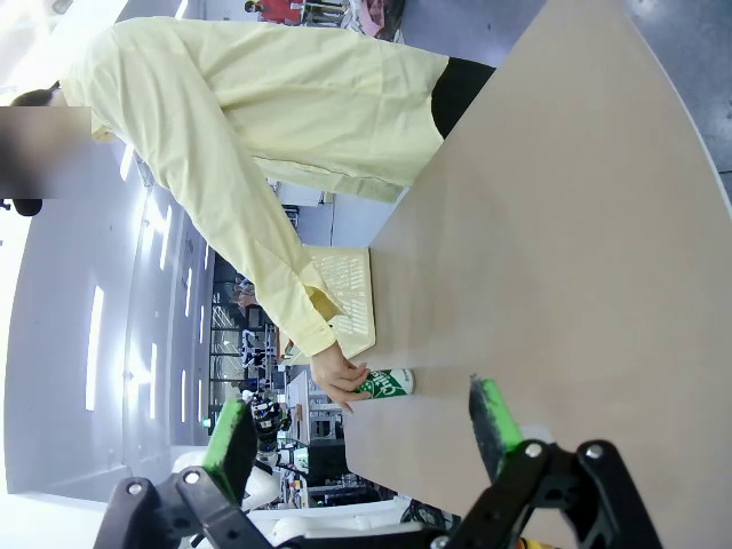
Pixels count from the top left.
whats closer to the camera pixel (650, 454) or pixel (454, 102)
Pixel (650, 454) is closer.
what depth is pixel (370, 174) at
75.0 cm, roughly.
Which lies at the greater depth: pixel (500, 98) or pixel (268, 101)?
Pixel (268, 101) is more distant.
